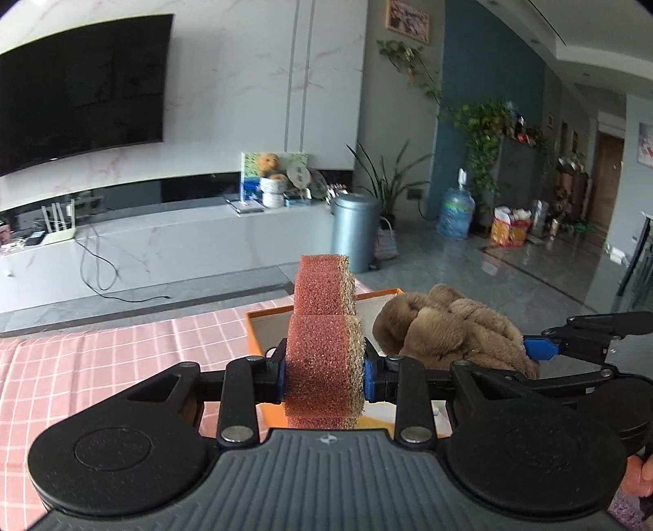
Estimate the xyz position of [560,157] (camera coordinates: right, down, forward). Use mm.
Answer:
(3406, -1660, 3236)

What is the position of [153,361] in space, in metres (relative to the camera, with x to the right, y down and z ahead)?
(-0.253, 0.130, 0.377)

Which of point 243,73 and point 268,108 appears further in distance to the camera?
point 268,108

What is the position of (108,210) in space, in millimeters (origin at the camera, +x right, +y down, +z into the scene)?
(-1130, -311, 1252)

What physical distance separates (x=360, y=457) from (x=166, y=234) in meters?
1.42

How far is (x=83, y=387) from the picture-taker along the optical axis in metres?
0.30

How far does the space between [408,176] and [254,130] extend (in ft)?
3.91

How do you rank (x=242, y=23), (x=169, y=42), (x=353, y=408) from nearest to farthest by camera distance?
(x=353, y=408) < (x=169, y=42) < (x=242, y=23)

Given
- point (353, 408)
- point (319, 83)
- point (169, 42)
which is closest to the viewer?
point (353, 408)

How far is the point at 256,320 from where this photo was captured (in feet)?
1.07

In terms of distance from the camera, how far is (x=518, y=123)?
2.30 meters

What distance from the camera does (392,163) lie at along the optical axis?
2.02 m

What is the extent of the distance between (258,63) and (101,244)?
3.937ft

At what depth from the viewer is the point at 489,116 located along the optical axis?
2023 mm

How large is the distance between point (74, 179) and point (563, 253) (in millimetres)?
3830

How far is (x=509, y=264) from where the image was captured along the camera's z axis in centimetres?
194.6

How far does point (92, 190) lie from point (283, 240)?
3.531 ft

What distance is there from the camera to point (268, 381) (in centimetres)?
9.2

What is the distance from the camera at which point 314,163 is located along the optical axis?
5.704 ft

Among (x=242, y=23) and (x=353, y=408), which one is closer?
(x=353, y=408)

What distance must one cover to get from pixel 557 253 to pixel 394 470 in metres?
3.17

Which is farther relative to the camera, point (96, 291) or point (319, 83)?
point (319, 83)

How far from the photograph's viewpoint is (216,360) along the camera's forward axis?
400 millimetres
